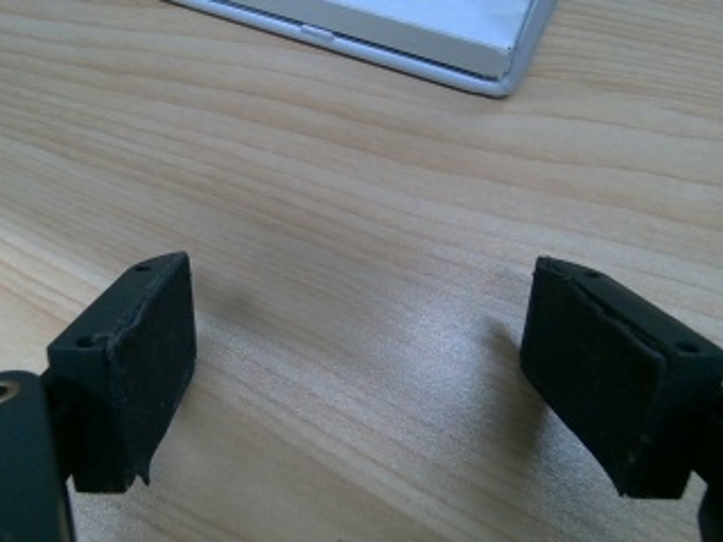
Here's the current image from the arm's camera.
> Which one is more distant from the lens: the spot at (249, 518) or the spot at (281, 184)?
spot at (281, 184)
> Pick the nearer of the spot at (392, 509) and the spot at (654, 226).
spot at (392, 509)
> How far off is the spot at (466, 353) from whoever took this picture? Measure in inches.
4.2
